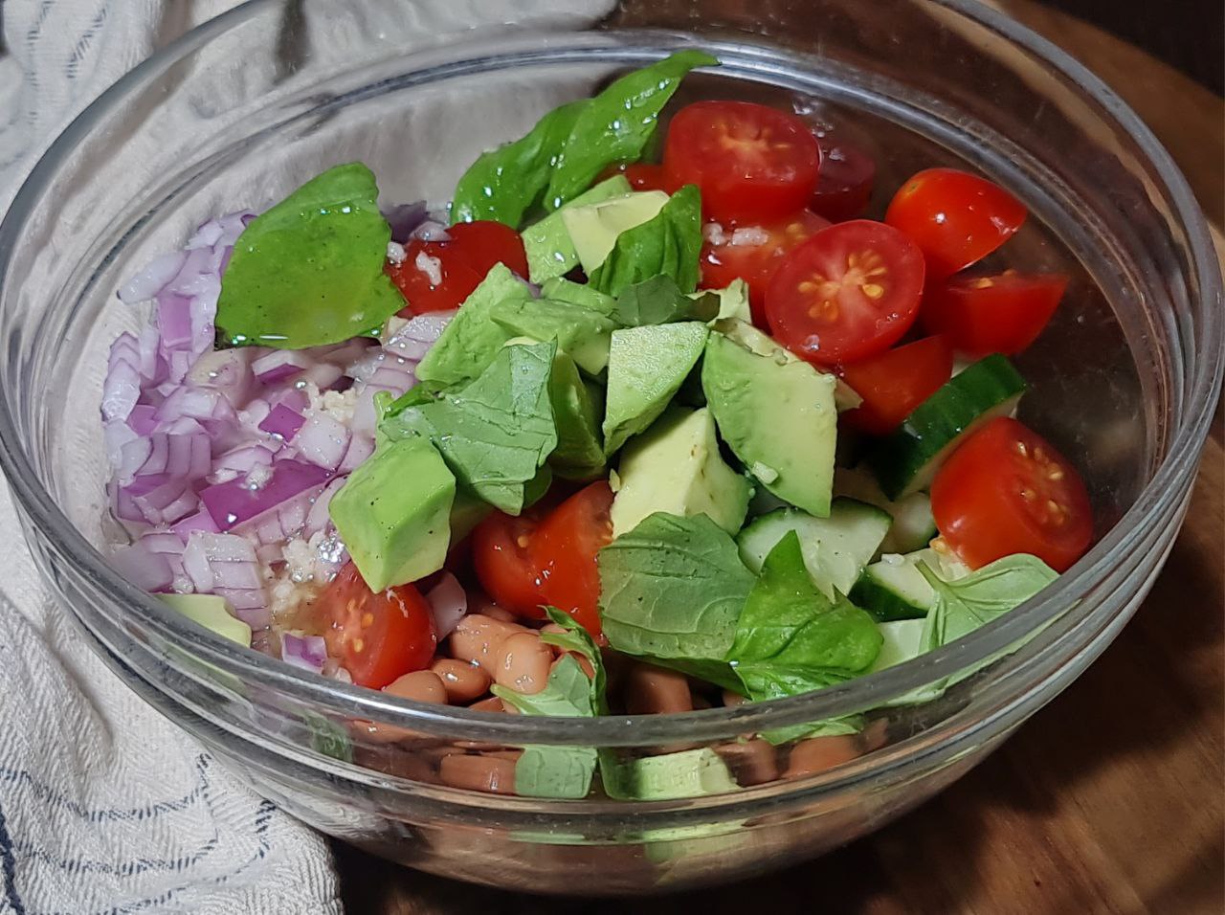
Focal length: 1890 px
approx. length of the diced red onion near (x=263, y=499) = 2.1 cm.
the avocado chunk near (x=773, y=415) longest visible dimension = 3.4 cm.
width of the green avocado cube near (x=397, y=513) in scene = 1.8 cm.
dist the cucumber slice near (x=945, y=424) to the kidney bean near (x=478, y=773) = 10.0 cm.
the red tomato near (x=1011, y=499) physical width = 2.7 cm.
